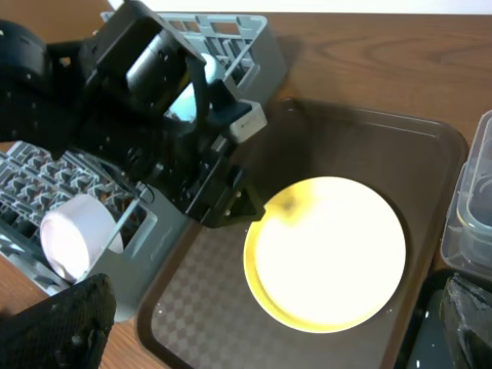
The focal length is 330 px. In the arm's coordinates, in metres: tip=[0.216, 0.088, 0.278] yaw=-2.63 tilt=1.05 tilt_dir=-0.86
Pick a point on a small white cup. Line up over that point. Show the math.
Small white cup: pixel (77, 227)
Where the gripper would land: below the image
Error right in the image ≈ -0.308 m
Error up in the image ≈ 0.149 m
Image right, in the arm's axes = (cos(yaw), sin(yaw)) = (cos(-2.63), sin(-2.63)) = (-0.872, -0.490)
Image up, in the arm's axes = (-sin(yaw), cos(yaw)) = (0.490, -0.872)
Move = error right * image right + error up * image up = -0.308 * (-0.872, -0.490) + 0.149 * (0.490, -0.872) = (0.342, 0.021) m
Target = tip + move = (0.216, 0.088) + (0.342, 0.021) = (0.558, 0.109) m
Distance to move = sqrt(0.342^2 + 0.021^2) = 0.343 m
Lined up before the move (within 0.02 m)? 0.343 >= 0.02, so no
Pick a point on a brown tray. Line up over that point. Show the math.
Brown tray: pixel (207, 328)
Where the gripper would land: below the image
Error right in the image ≈ -0.178 m
Error up in the image ≈ 0.050 m
Image right, in the arm's axes = (cos(yaw), sin(yaw)) = (cos(-2.63), sin(-2.63)) = (-0.872, -0.490)
Image up, in the arm's axes = (-sin(yaw), cos(yaw)) = (0.490, -0.872)
Move = error right * image right + error up * image up = -0.178 * (-0.872, -0.490) + 0.050 * (0.490, -0.872) = (0.180, 0.044) m
Target = tip + move = (0.216, 0.088) + (0.180, 0.044) = (0.396, 0.132) m
Distance to move = sqrt(0.180^2 + 0.044^2) = 0.185 m
Lined up before the move (within 0.02 m)? 0.185 >= 0.02, so no
